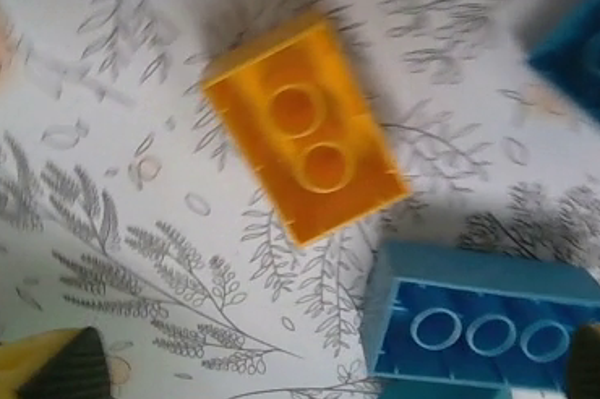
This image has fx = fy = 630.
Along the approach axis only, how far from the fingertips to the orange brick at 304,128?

Approximately 6.3 cm

